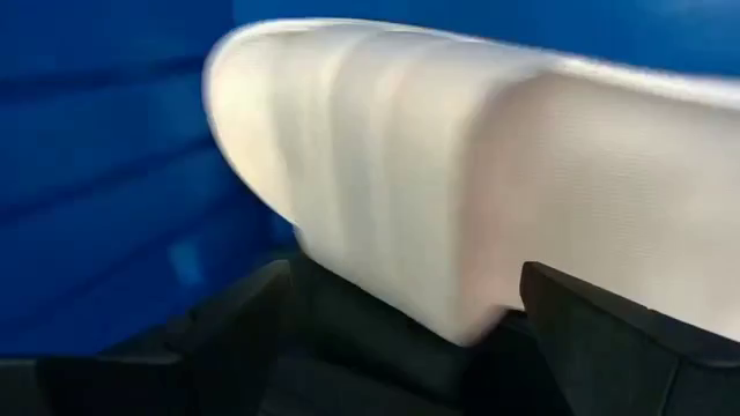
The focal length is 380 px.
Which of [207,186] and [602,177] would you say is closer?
[602,177]

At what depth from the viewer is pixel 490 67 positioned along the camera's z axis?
0.101 metres

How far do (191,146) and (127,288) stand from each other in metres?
0.057

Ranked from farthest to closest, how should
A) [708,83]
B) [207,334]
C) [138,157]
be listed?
1. [138,157]
2. [708,83]
3. [207,334]

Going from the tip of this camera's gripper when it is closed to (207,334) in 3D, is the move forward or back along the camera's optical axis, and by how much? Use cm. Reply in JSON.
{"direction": "back", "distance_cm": 4.6}

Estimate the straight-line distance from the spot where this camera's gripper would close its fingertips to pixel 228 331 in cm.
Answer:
5.5

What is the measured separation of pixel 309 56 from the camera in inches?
4.92

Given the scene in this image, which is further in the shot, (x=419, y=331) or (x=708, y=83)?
(x=419, y=331)

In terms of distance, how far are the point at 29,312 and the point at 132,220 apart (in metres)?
0.038

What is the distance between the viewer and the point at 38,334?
11.1 centimetres

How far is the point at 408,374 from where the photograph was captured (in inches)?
5.69

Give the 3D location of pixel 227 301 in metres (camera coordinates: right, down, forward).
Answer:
(-0.030, 0.019, 0.078)

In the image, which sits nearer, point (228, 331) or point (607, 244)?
point (228, 331)

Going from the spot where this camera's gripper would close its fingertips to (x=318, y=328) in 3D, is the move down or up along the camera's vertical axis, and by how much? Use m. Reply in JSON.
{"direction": "down", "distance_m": 0.031}

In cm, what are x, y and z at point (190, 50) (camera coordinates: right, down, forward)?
(-6.7, -5.9, 13.7)

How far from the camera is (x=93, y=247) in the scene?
0.120 m

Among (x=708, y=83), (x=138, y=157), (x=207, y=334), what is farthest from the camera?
(x=138, y=157)

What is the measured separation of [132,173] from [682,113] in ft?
0.553

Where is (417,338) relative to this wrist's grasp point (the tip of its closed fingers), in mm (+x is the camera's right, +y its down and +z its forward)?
(8, 33, 43)

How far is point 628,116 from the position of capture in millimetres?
106

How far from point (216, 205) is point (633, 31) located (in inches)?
6.38

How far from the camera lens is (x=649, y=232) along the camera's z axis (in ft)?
0.384

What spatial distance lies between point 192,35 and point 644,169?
15.8 centimetres

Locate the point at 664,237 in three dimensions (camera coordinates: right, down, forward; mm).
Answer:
(91, 8, 116)

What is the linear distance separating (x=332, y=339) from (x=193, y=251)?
6.9cm

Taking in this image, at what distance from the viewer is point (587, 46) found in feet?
0.383

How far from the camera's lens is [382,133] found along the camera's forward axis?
0.380 feet
